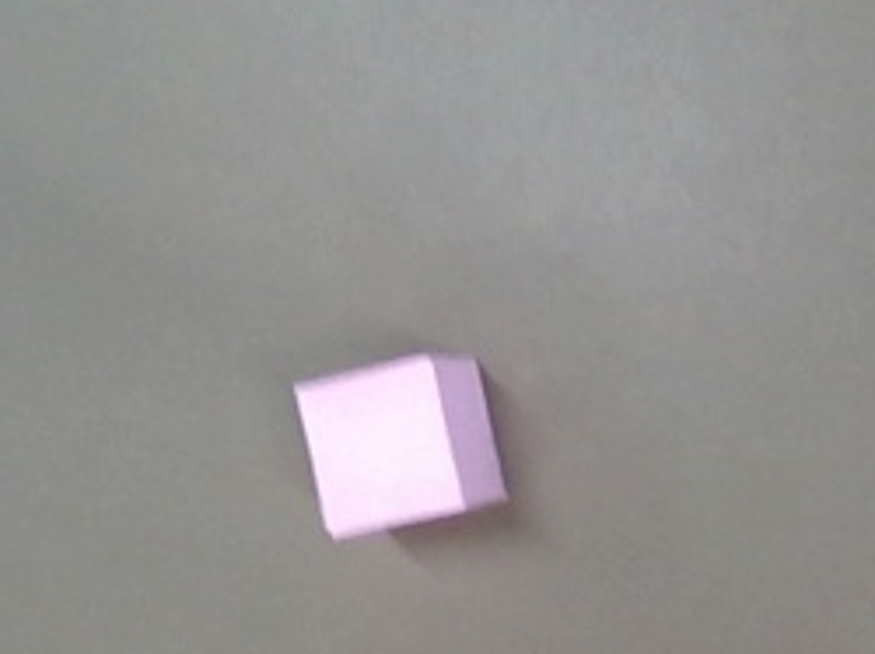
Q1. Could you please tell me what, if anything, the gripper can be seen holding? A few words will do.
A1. Nothing that can be seen

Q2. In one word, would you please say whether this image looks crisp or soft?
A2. Soft

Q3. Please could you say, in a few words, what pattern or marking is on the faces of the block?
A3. None, they are plain

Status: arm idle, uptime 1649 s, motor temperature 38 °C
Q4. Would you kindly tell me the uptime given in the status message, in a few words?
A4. 1649 s

Q5. From where this photo was taken, how far away is the loose pink block located at (400,445)?
A5. 54.3 centimetres.

Q6. I'm curious how wide the loose pink block located at (400,445) is.
A6. 7.5 centimetres.

